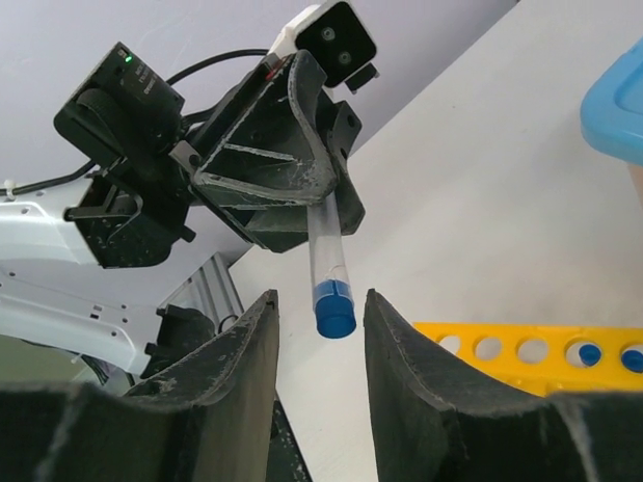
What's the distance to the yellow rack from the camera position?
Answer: 0.326m.
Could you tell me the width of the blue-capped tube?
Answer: 0.011m.
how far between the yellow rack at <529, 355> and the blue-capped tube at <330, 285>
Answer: 0.242m.
